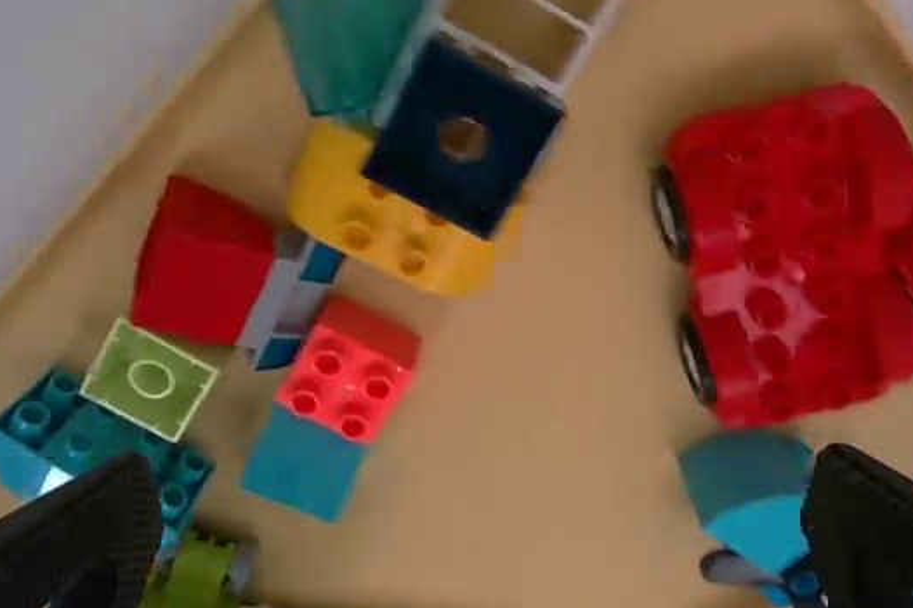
### How wide does the square block @ (464, 134) measure (inches)? Leave out the unit.
1.2

### Would the chunky block @ (141, 377) go between two walls 2 in apart?
Yep.

### Give the 3D distance separating the square block @ (464, 134) and the chunky block @ (141, 377). (in inches) Leave out the unit.
5.1

